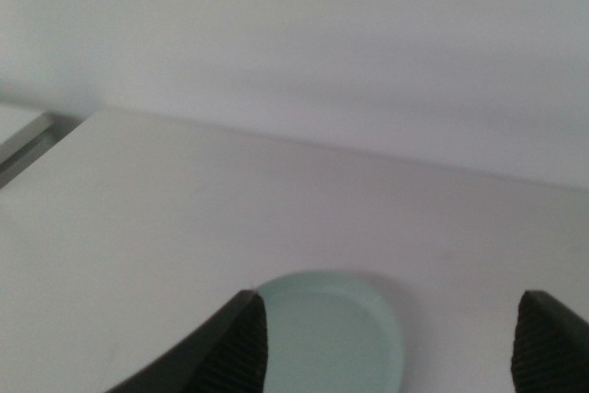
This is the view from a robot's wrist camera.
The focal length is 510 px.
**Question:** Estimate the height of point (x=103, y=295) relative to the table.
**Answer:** approx. 0.0 cm

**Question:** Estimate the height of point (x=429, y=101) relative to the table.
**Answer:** approx. 9.5 cm

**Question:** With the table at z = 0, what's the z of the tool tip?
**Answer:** approx. 33.1 cm

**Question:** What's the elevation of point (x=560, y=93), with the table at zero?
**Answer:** approx. 11.8 cm

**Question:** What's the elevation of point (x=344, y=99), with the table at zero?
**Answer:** approx. 8.7 cm

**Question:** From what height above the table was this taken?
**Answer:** approx. 43.6 cm

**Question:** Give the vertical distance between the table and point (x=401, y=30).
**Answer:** approx. 18.1 cm

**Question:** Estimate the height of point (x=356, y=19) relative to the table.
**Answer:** approx. 19.1 cm

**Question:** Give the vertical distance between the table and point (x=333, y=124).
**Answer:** approx. 4.6 cm

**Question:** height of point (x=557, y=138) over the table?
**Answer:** approx. 6.0 cm

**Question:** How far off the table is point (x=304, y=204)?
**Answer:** approx. 0.0 cm

